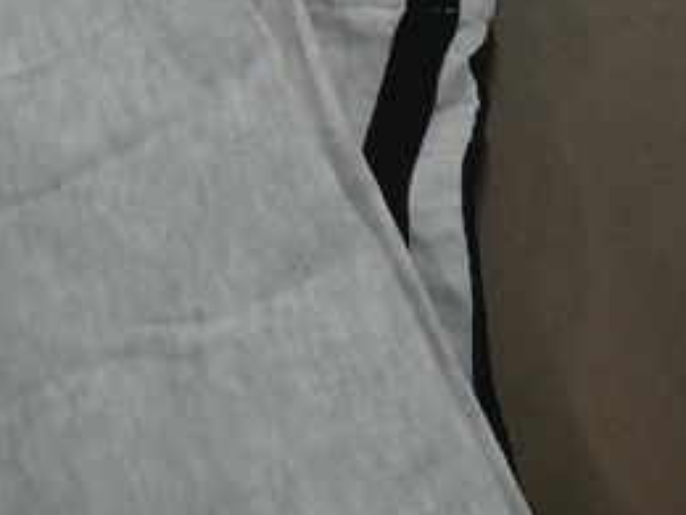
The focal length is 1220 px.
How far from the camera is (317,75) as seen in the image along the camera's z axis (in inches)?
9.39

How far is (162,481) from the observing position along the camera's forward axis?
0.219 m

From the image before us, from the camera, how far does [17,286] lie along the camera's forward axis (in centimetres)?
23.4

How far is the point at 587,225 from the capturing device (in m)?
0.228

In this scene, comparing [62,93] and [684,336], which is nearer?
[684,336]

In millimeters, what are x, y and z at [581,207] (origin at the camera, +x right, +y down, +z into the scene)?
(45, -9, 229)

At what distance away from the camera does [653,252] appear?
0.737 ft

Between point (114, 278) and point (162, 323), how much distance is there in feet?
0.043

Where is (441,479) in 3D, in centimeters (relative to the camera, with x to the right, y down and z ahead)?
(1.8, 3.9, 21.5)

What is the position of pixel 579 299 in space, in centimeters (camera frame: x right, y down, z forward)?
(4.4, 0.8, 22.5)

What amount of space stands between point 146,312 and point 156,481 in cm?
3.2

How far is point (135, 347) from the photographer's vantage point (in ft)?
0.747

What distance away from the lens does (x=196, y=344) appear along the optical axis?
22.6 cm

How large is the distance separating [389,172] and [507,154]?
0.076 ft

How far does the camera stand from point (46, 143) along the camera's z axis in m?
0.240

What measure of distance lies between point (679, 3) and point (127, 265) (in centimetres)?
11.7

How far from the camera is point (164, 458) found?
22.0cm

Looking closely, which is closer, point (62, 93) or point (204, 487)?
point (204, 487)

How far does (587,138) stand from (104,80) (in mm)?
95

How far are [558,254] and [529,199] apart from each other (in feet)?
0.040
